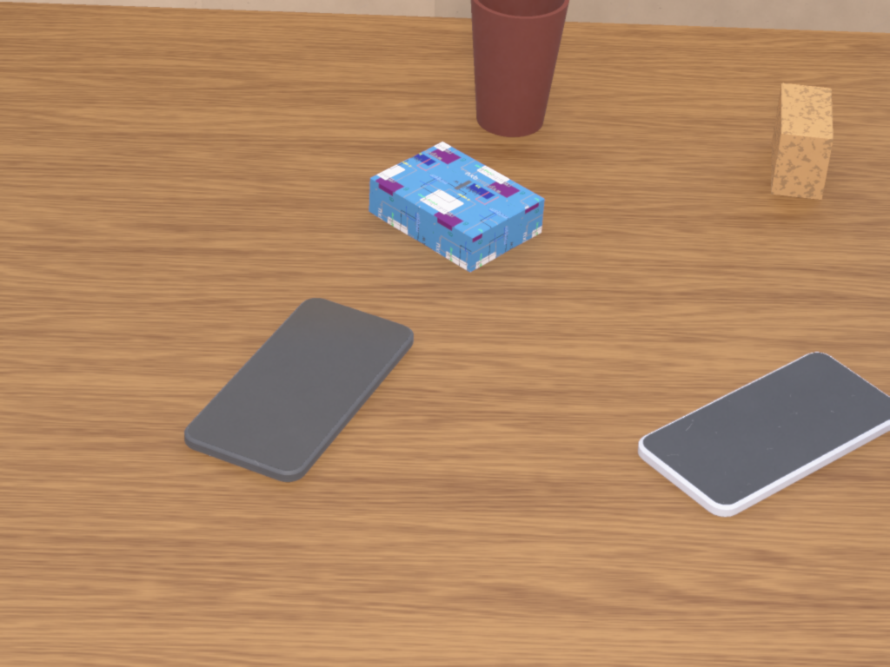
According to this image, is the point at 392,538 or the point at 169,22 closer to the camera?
the point at 392,538

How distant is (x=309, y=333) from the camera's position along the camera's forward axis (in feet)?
4.11

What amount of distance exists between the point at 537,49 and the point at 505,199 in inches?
4.94

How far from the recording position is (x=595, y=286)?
4.335 feet

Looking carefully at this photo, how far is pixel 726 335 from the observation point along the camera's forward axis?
1287mm

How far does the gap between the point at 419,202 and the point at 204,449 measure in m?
0.25

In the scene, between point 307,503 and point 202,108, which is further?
point 202,108

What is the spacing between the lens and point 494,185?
4.453 feet

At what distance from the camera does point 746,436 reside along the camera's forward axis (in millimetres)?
1197

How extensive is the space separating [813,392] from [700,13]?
0.52m

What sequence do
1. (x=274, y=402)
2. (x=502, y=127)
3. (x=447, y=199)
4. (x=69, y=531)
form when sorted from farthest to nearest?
(x=502, y=127) > (x=447, y=199) > (x=274, y=402) > (x=69, y=531)

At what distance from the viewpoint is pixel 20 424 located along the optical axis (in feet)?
3.89

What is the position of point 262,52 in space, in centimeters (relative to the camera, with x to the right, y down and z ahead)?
(-13.3, -20.4, 153.3)

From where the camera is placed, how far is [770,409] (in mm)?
1218

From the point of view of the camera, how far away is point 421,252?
134.1 centimetres

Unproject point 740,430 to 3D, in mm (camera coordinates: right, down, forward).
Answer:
(168, 55, 1202)

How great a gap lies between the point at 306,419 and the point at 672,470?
20.6 centimetres

